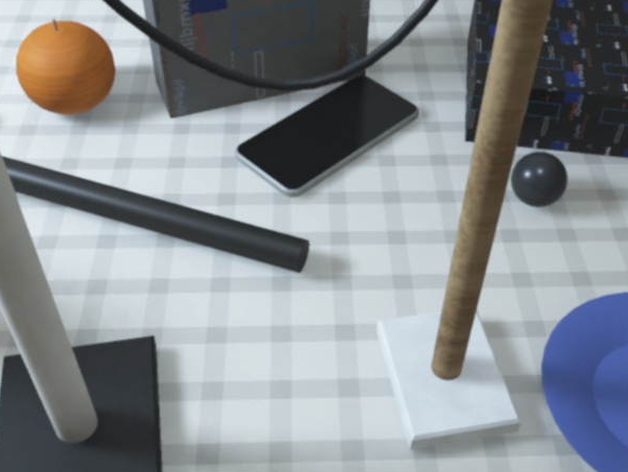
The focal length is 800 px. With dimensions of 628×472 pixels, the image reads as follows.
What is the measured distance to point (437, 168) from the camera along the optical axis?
0.656 m

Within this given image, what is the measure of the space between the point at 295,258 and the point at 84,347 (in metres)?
0.152

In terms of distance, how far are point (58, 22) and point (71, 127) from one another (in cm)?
8.7

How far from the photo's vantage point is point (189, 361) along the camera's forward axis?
20.80 inches

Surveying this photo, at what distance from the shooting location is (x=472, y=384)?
0.499 meters

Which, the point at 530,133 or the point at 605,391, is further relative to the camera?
the point at 530,133

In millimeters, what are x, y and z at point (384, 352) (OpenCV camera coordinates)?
(46, 76, 525)

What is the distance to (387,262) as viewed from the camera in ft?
1.925

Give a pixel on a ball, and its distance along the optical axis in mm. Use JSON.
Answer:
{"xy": [539, 179], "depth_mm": 596}

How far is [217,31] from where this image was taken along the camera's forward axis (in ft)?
2.137

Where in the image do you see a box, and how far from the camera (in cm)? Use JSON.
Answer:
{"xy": [616, 78], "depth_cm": 63.8}

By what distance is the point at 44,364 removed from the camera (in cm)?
41.3

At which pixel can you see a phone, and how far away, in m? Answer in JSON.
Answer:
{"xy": [326, 135], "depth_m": 0.671}

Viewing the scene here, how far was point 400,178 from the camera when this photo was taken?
0.648 meters

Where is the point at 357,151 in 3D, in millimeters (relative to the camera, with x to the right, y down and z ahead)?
(36, -69, 659)

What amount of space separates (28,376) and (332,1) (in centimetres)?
38.2

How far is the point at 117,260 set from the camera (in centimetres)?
58.7

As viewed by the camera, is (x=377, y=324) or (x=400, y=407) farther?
(x=377, y=324)

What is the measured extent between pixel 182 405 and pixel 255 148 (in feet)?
0.779
